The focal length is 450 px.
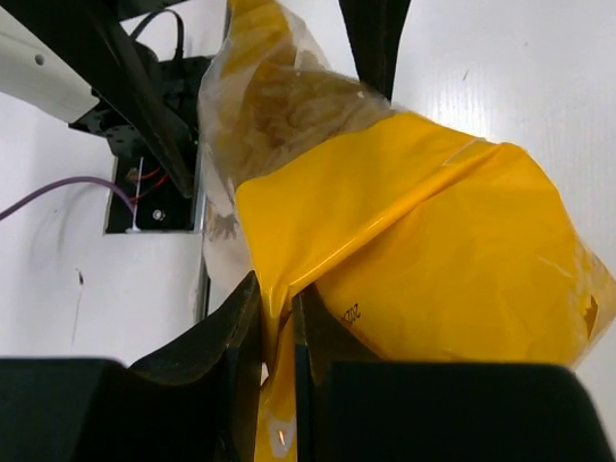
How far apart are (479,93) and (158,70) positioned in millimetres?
298

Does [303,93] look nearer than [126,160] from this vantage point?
Yes

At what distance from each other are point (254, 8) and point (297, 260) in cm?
12.9

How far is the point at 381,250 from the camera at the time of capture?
0.136m

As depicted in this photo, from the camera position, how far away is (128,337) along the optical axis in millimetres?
468

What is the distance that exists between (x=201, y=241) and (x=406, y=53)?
28.1 cm

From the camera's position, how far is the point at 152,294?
47.0 centimetres

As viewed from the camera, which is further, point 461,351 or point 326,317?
point 461,351

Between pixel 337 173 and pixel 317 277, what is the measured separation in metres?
0.039

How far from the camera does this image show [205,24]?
51.3 cm

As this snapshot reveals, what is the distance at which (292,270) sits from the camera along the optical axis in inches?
4.93

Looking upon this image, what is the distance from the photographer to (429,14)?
44.1 cm

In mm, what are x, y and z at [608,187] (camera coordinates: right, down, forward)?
(250, -36, 372)

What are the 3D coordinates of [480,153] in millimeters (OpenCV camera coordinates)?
(56, -25, 145)

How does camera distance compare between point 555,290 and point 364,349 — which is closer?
point 364,349

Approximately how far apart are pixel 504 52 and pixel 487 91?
0.134 feet

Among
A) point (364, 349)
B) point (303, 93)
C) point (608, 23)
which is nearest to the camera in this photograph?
point (364, 349)

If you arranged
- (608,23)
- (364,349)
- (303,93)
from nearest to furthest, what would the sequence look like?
1. (364,349)
2. (303,93)
3. (608,23)

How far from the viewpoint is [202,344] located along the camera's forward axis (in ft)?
0.276

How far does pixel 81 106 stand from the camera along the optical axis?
343 mm

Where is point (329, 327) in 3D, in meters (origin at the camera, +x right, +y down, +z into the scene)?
(0.004, 0.020, 0.095)

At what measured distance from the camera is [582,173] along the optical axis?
1.242ft

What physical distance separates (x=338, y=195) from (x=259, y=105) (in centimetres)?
6.6
